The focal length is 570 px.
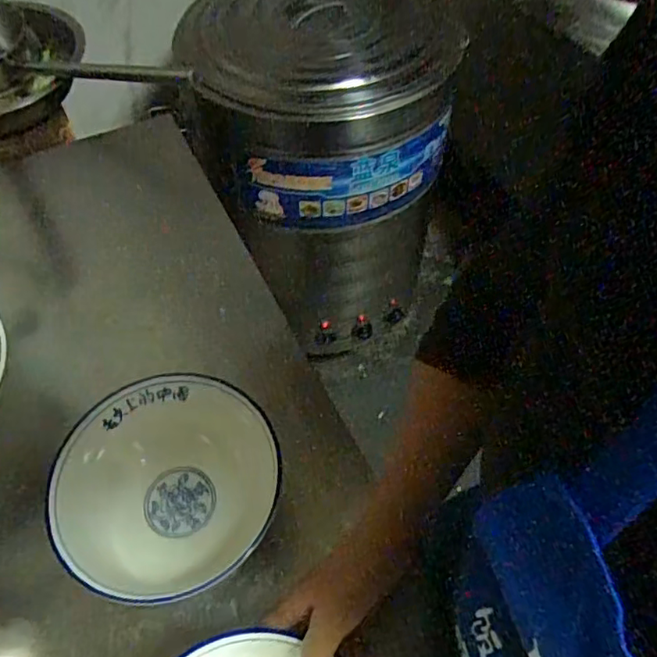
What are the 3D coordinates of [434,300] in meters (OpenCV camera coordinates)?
(0.287, -0.077, 1.557)

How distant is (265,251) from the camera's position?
1086 mm

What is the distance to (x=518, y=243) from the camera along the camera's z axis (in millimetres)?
1504

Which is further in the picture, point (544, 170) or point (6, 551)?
point (544, 170)

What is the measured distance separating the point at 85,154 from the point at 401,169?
20.84 inches

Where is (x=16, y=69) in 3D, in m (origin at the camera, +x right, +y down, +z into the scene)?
(-0.513, -0.426, 0.922)

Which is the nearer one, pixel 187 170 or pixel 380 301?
pixel 187 170

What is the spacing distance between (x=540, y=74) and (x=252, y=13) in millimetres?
633

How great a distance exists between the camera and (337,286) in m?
1.23

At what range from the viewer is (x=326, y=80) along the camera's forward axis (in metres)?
0.91

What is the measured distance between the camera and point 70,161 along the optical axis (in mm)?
867

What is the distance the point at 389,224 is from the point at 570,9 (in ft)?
1.73

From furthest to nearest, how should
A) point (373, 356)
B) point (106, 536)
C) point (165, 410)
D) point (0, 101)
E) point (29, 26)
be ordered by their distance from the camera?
point (373, 356) → point (29, 26) → point (0, 101) → point (165, 410) → point (106, 536)

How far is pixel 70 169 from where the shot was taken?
0.87 m

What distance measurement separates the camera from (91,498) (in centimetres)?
53.1

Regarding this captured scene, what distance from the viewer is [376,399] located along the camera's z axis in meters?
1.46

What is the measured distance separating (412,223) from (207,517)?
2.800 ft

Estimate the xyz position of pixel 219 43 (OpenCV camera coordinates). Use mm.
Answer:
(-170, -444, 879)

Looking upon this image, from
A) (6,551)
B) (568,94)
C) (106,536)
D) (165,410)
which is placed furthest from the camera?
(568,94)

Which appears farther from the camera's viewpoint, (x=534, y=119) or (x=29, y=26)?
(x=534, y=119)

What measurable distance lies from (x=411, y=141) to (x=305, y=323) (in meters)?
0.50

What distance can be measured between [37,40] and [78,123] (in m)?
0.39

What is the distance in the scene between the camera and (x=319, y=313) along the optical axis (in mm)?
1298
